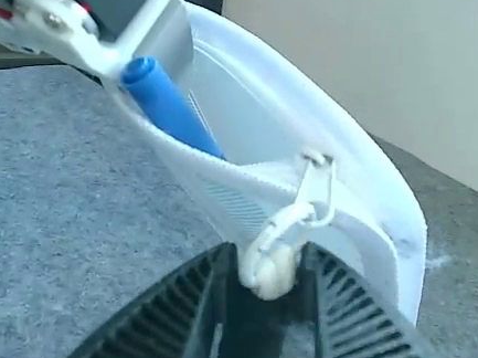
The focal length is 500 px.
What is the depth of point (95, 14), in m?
0.126
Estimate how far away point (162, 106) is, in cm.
14.4
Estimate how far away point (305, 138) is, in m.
0.146
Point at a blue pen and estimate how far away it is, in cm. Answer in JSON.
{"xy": [168, 105], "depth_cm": 14.5}
